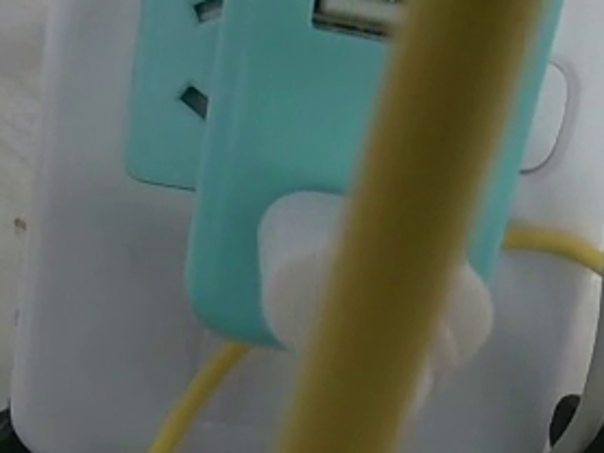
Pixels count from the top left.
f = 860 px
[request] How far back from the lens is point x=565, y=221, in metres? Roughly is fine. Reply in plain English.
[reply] In this image, the depth of point x=565, y=221 is roughly 0.12 m.
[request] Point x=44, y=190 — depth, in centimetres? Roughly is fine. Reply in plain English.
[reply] Along the camera's viewing axis, point x=44, y=190 is 11 cm out.
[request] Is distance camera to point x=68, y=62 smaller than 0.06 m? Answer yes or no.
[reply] no
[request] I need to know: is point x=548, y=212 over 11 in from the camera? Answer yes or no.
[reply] no
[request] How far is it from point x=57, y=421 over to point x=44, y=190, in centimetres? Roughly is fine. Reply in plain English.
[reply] The 3D distance between point x=57, y=421 and point x=44, y=190 comes to 3 cm.
